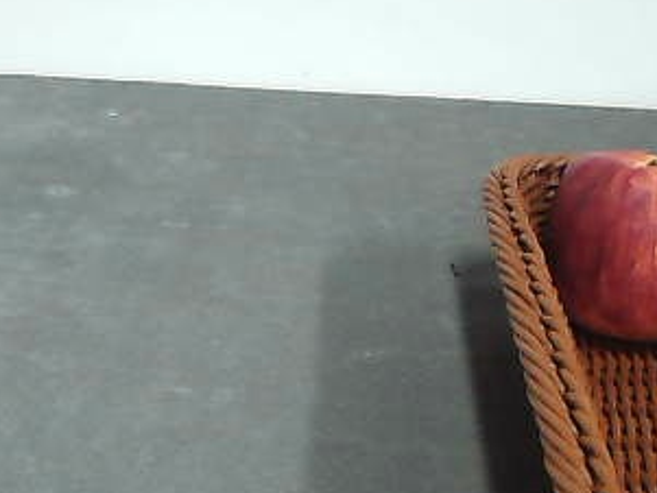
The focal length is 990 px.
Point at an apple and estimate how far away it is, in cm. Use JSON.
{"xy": [647, 227], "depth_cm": 35.5}
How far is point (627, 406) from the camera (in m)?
0.355
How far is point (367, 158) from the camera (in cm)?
60.0
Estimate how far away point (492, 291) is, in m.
0.447
